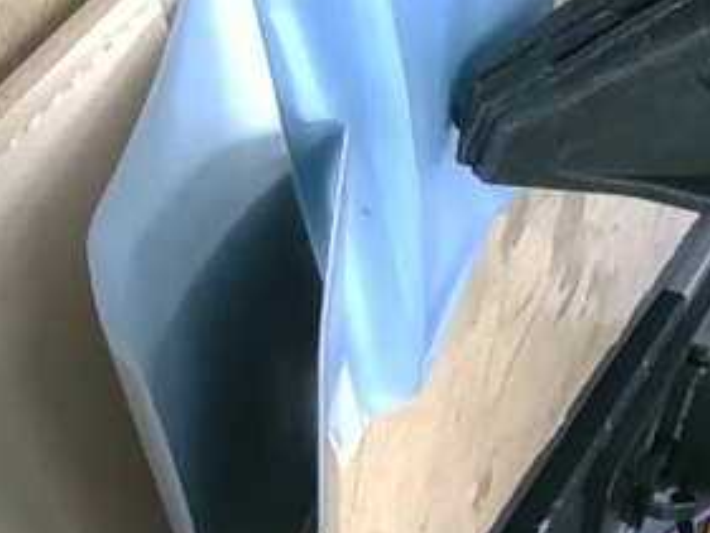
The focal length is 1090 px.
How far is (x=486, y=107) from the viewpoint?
0.560 ft

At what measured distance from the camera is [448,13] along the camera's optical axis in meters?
0.164

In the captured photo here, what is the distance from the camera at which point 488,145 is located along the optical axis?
172mm

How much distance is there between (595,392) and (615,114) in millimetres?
234

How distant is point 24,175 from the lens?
10.3cm

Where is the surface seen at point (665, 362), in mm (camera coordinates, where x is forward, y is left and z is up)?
(464, -134, -42)

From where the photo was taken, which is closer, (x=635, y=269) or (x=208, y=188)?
(x=208, y=188)

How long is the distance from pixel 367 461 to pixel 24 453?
105 millimetres

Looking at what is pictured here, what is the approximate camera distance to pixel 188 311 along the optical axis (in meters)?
0.127

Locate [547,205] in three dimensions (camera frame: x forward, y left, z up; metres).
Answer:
(0.270, -0.047, 0.014)

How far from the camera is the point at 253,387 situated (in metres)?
0.142

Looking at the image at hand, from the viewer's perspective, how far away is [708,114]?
177 millimetres

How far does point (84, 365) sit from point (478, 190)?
9.5 centimetres

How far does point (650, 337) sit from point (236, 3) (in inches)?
13.15

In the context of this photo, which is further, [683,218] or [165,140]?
[683,218]

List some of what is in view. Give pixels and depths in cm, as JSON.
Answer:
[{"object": "card", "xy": [324, 428], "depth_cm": 14.7}]

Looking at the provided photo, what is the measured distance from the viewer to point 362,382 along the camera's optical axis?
0.581 ft
